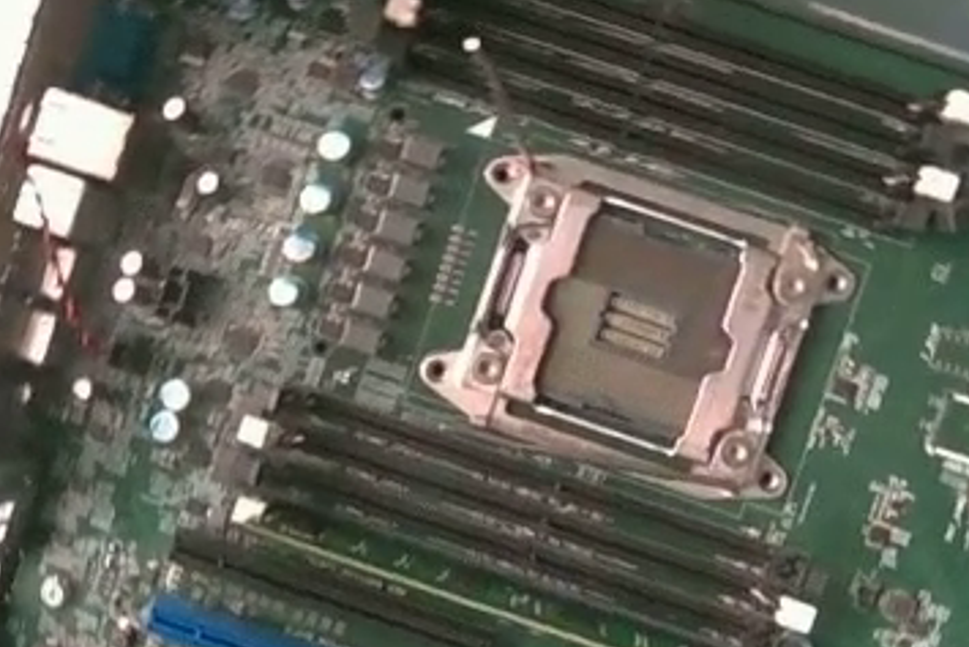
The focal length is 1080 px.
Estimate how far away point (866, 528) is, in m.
0.29
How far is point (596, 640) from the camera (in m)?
0.29
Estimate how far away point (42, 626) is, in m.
0.30
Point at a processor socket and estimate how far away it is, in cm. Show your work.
Location: (640, 320)
Edges: (487, 281), (789, 374)
Apparent span = √((789 - 487)² + (374 - 281)²) = 316 px
True span ≈ 8.4 cm
Distance = focal length × true span / apparent span = 1080 × 8.4 / 316 = 28.7 cm
